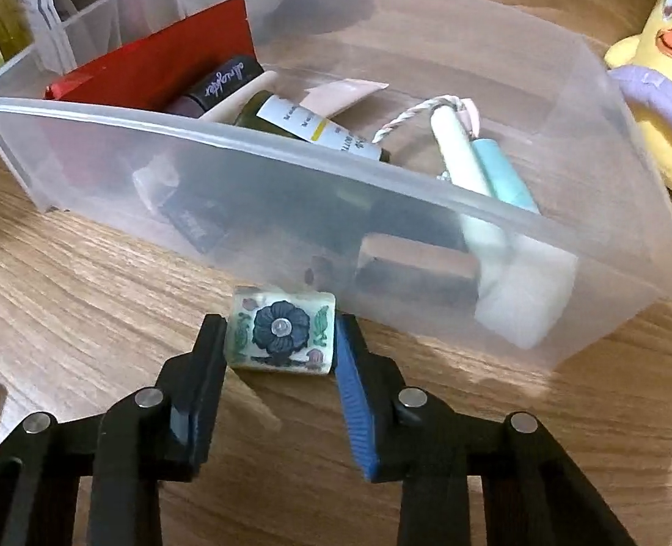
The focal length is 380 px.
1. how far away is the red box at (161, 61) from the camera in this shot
5.8 inches
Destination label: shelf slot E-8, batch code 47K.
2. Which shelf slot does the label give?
The label gives shelf slot E-8.
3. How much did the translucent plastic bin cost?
Can't tell from the photo.
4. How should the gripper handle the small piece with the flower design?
Hold it gently by its two sides and lift it straight up before moving it away from the bin.
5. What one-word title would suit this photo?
Grasping
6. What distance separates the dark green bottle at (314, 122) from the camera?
4.5 inches
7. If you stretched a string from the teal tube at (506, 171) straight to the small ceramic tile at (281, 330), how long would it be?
4.9 inches
